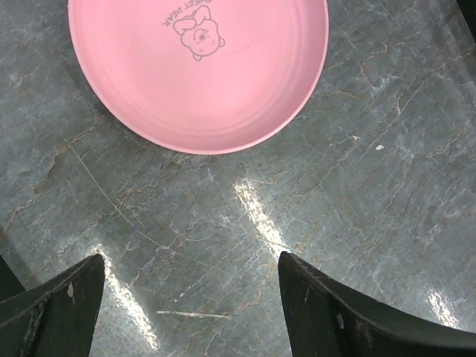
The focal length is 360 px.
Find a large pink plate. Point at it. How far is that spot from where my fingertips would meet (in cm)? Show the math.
Where the fingertips would meet: at (190, 262), depth ≈ 14.9 cm
Large pink plate: at (206, 76), depth ≈ 29.1 cm
Forward = object depth − fingertip depth = 29.1 − 14.9 = 14.2 cm
Right of the fingertips ≈ 1.1 cm
Down from the fingertips ≈ -13.4 cm
Straight-line distance = √(forward² + right² + down²) = √(14.2² + 1.1² + (-13.4)²) = 19.6 cm
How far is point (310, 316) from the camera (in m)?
0.11
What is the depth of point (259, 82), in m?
0.30
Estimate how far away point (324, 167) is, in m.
0.32
